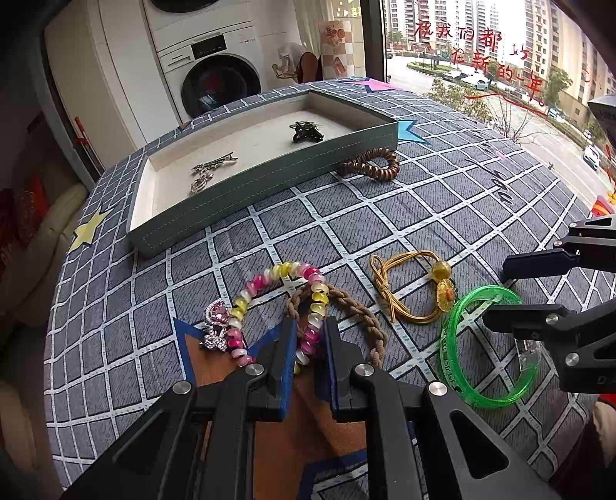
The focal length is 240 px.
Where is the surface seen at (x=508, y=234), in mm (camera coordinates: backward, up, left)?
(-152, 25, -171)

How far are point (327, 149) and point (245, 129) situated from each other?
0.664 ft

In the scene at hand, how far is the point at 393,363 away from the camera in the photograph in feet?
0.378

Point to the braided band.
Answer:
[347,312]

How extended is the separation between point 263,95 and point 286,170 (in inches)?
16.78

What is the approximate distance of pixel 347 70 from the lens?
2.932 ft

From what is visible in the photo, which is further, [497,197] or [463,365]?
[497,197]

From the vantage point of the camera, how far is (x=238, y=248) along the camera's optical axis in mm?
178

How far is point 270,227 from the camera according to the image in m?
0.184

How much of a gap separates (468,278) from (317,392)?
0.122 meters

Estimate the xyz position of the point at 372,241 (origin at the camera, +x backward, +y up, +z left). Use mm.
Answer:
(-165, 16, -44)

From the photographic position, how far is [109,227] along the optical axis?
9.34 inches

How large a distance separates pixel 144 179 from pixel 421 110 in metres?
0.448

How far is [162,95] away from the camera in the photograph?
931 millimetres

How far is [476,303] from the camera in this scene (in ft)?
0.415

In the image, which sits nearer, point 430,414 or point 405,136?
point 430,414

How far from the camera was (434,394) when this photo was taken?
0.200 ft

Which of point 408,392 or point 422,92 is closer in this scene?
point 408,392
